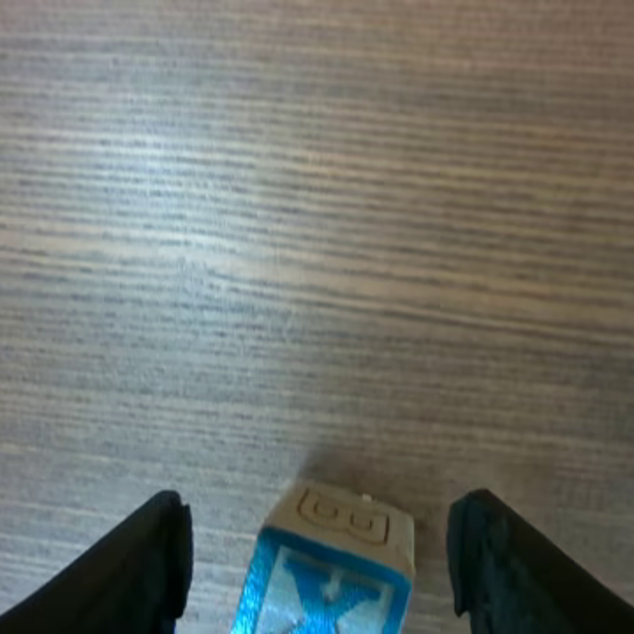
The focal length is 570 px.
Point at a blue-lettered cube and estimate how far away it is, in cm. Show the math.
Location: (330, 578)
Opposite edges: (254, 553), (410, 589)
Apparent size = √((410 - 254)² + (589 - 553)²) = 160 px
True size ≈ 2.9 cm
Depth = focal length · true size / apparent size = 570 · 2.9 / 160 = 10.3 cm
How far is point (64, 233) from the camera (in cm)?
14.4
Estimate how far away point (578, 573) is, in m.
0.07
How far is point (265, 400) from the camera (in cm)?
13.6
